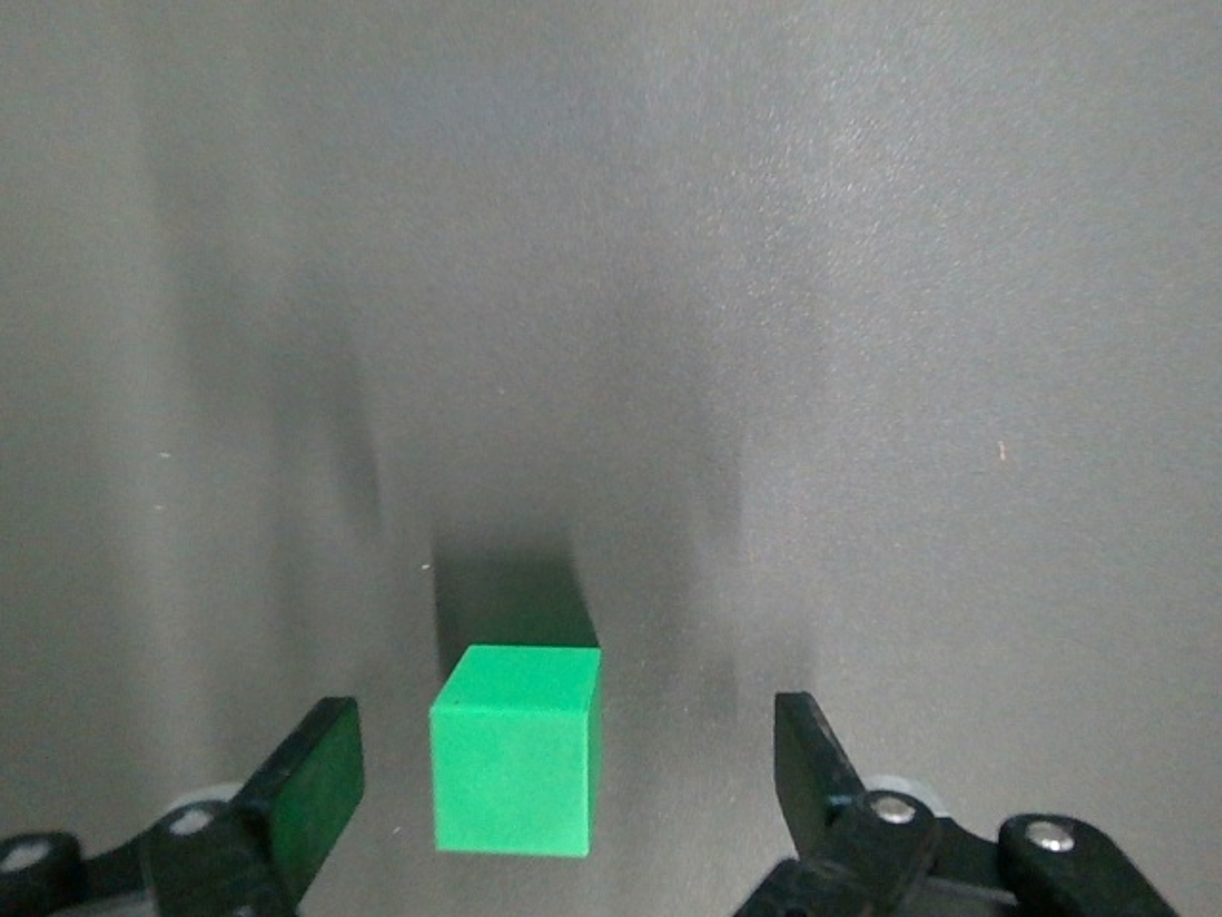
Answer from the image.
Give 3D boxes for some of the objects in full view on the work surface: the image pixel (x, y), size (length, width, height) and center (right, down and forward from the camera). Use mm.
1. green cube: [516, 730], [37, 36, 36], [-20, 67, 178] mm

